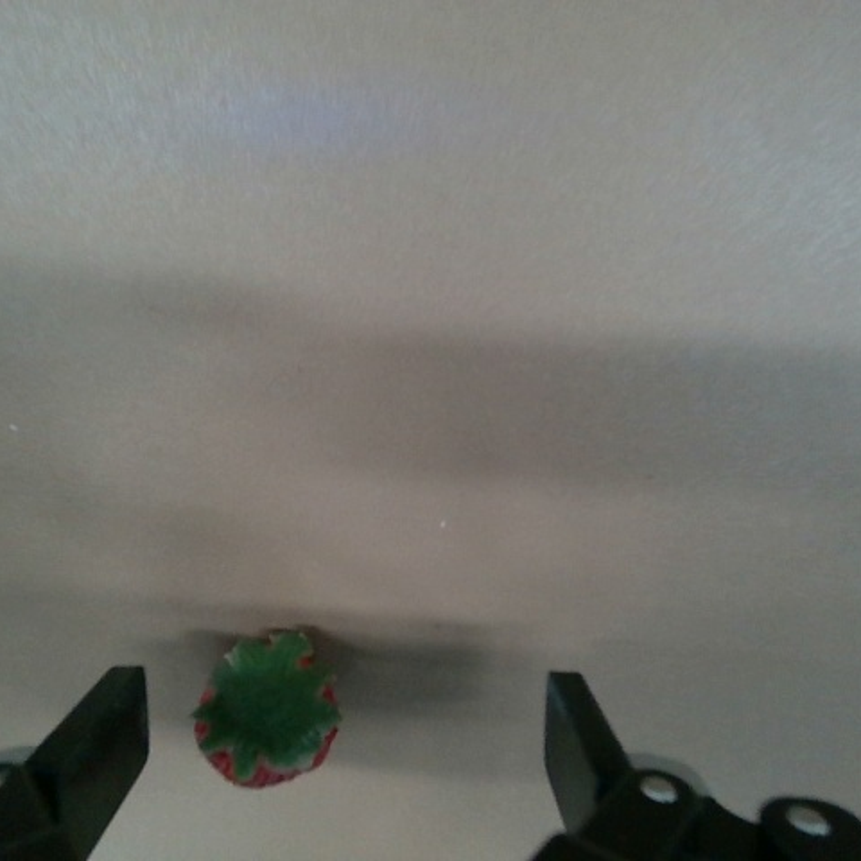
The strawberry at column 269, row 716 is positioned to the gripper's left.
